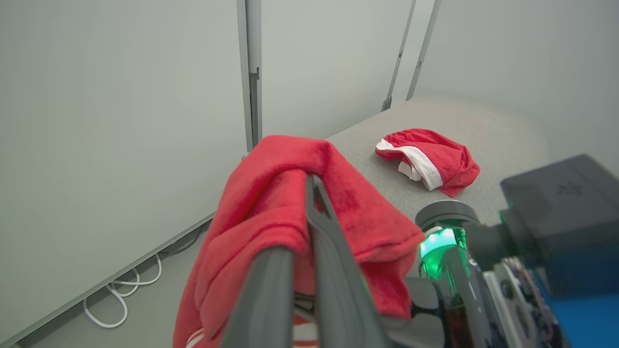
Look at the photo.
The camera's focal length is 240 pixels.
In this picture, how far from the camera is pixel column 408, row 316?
108 mm
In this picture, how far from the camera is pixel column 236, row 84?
650 mm
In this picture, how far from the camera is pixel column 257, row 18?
612 mm
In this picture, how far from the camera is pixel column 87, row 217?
482 mm
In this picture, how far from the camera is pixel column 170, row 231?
670 mm
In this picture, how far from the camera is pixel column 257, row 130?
786 mm
